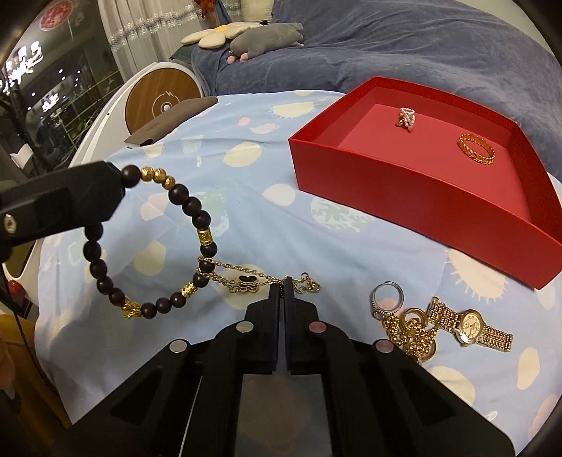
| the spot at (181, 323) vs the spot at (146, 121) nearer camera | The spot at (181, 323). |
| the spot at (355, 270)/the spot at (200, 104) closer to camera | The spot at (355, 270). |
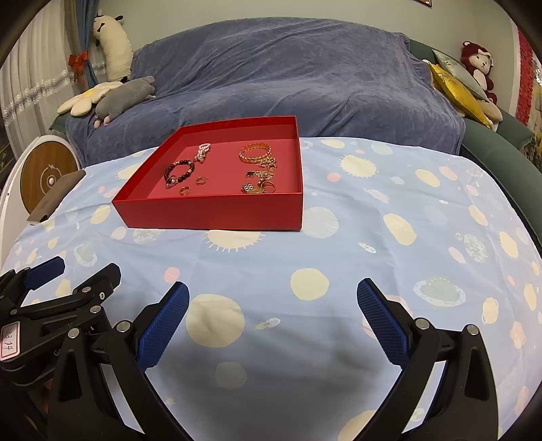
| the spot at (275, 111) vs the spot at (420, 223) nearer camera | The spot at (420, 223). |
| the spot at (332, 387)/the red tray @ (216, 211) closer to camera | The spot at (332, 387). |
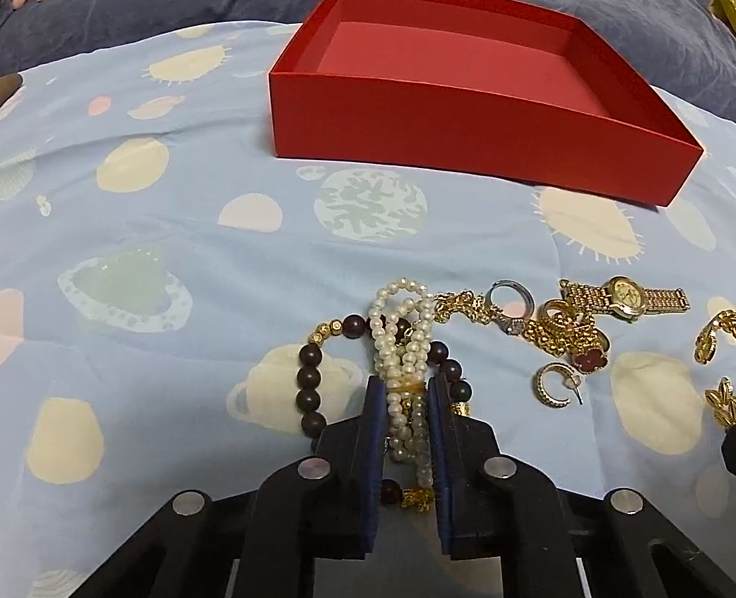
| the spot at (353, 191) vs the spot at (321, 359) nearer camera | The spot at (321, 359). |
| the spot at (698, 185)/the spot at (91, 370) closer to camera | The spot at (91, 370). |
